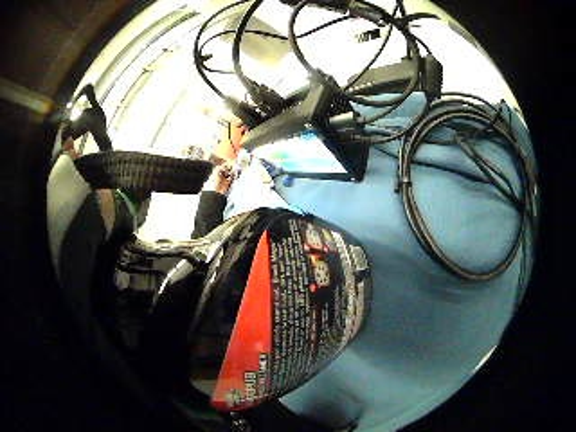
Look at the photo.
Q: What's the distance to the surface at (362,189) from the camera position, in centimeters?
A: It's roughly 13.3 cm from the lens.
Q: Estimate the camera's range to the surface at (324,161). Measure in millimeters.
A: Approximately 125 mm.
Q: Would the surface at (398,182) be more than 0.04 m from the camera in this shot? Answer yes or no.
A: Yes.
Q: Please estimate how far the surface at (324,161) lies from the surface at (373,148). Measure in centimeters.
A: They're about 6.7 cm apart.
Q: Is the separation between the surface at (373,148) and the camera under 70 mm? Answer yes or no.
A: No.
